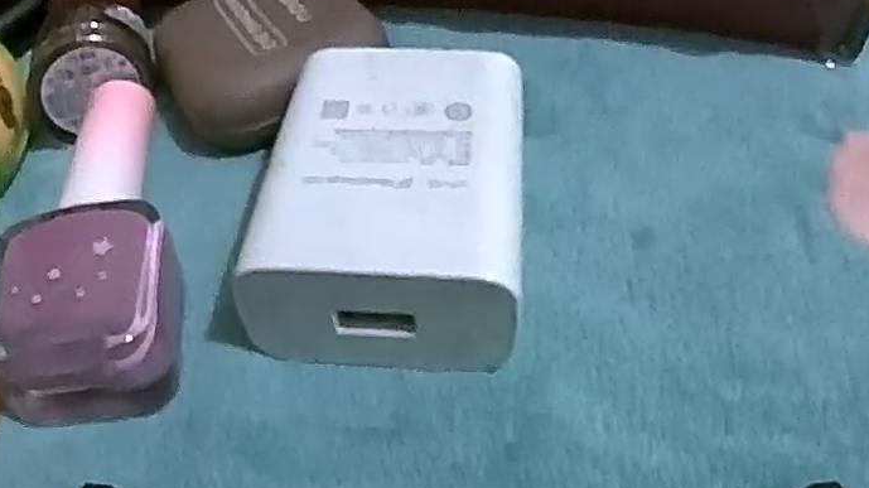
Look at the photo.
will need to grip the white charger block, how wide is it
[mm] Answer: 43
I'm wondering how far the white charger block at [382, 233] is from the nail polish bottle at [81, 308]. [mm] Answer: 52
